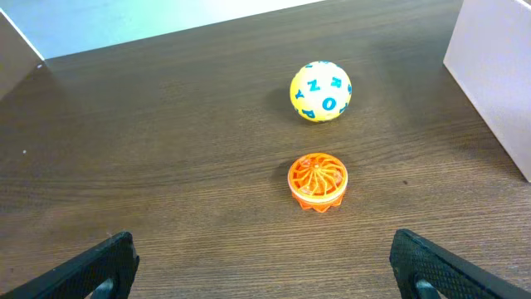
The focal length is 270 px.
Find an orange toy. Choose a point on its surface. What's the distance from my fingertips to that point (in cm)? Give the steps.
Where the fingertips would meet: pixel (263, 245), depth ≈ 9.5 cm
Orange toy: pixel (318, 175), depth ≈ 23.0 cm
Forward = object depth − fingertip depth = 23.0 − 9.5 = 13.5 cm
Right of the fingertips ≈ 4.5 cm
Down from the fingertips ≈ -1.2 cm
Straight-line distance = √(forward² + right² + down²) = √(13.5² + 4.5² + (-1.2)²) = 14.3 cm
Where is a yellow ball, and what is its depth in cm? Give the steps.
Location: (321, 87)
Edge pixels: (290, 91), (351, 91)
Span in pixels = 351 − 290 = 61 px
True span ≈ 6.2 cm
Distance from the camera = focal length × true span / span in pixels = 270 × 6.2 / 61 = 27.4 cm
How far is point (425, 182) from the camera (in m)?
0.238
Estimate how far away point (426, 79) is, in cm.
32.6
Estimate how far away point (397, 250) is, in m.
0.092
